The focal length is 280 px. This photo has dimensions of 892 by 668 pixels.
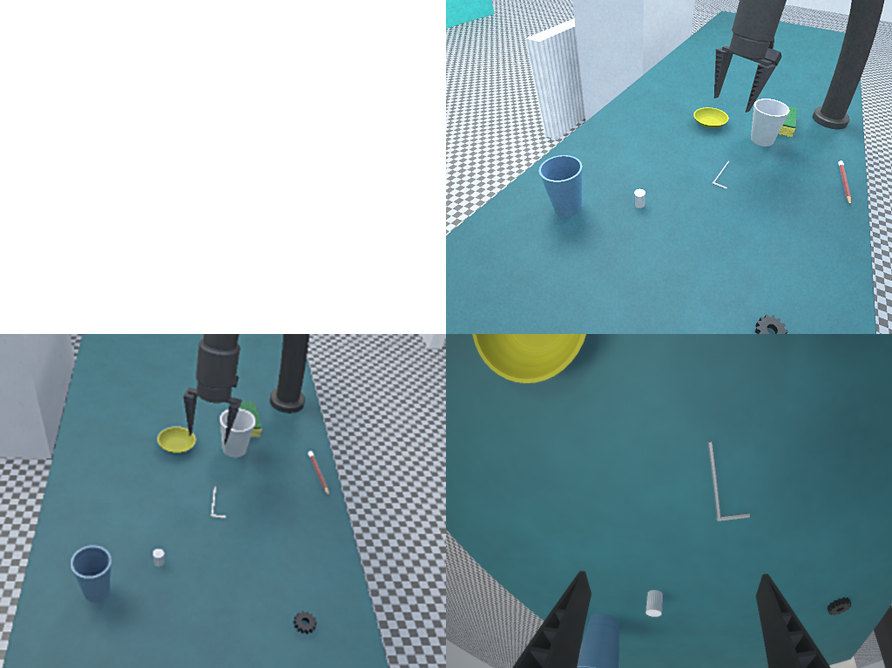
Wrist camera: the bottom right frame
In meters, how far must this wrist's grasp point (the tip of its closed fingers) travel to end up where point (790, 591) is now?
0.30

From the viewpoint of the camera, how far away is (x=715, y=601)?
0.37m

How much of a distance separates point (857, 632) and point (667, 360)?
641 millimetres

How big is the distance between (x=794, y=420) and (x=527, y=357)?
7.88 inches

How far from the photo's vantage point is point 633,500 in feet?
0.83

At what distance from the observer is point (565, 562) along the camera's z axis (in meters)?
0.33

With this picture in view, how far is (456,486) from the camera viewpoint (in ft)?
0.83

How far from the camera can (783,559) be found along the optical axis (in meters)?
0.30

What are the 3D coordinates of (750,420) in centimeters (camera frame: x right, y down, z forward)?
(6.0, -6.0, 19.8)

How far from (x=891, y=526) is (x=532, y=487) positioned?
399 mm

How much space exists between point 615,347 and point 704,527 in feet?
0.59

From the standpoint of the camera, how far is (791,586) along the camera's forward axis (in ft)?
1.12

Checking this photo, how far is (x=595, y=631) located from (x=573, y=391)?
0.34m

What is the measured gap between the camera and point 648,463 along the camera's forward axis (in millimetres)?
228

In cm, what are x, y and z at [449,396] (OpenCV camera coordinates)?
(-19.5, -9.1, 18.6)

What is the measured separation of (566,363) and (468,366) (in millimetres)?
101

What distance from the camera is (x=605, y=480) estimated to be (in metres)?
0.24

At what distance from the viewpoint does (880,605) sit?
15.69 inches

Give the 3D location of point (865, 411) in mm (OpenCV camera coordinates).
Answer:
(157, -73, 181)
